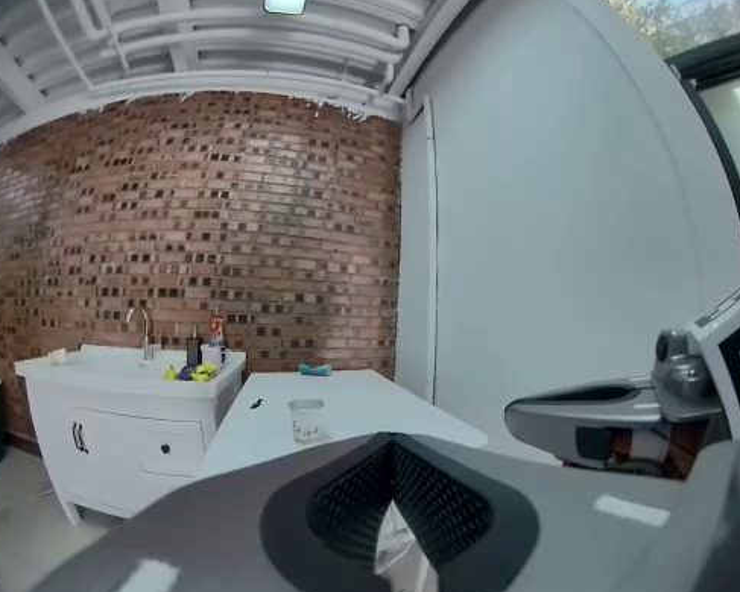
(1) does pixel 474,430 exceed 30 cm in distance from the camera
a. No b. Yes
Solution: b
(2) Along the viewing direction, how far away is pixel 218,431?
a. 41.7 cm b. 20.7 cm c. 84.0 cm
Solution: a
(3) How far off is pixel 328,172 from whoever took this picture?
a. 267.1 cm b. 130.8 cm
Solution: b
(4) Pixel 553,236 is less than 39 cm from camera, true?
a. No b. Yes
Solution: a
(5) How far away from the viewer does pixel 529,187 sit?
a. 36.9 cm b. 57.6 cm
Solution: b
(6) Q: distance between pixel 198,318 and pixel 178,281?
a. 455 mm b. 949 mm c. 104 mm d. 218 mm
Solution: d
